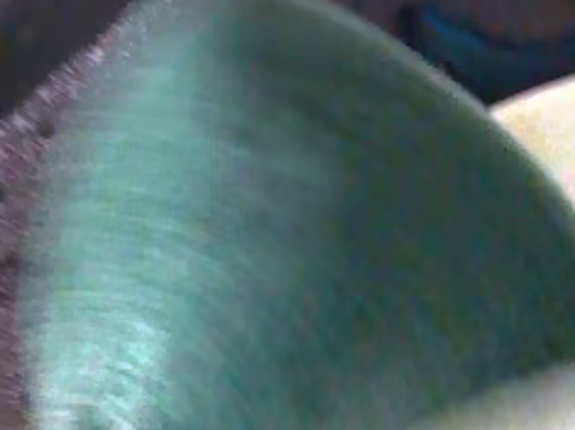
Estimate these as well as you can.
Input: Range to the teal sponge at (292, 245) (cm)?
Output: 10.4cm
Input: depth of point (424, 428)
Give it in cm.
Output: 11.5cm
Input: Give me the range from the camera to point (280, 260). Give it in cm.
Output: 10.2cm
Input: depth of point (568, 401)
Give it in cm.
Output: 12.0cm
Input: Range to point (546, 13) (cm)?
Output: 13.4cm
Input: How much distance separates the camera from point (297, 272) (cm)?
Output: 10.3cm
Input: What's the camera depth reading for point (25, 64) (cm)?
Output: 12.4cm
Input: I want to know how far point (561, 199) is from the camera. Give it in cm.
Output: 12.3cm
